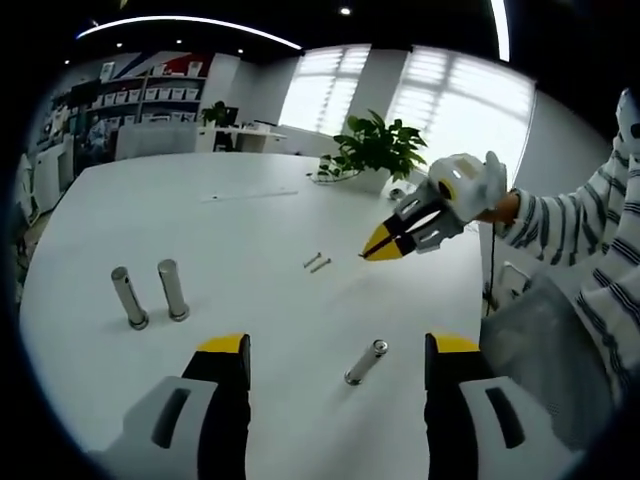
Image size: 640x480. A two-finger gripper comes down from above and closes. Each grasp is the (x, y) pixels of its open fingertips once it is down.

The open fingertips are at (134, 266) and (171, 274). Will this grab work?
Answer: No

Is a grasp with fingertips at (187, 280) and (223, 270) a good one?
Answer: No

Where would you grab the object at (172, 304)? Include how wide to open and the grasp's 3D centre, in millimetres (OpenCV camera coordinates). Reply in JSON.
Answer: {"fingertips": [[153, 294], [190, 285]], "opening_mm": 42, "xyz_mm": [-155, 43, 157]}

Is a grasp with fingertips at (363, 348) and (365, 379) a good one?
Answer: Yes

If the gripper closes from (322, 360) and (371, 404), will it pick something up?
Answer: No

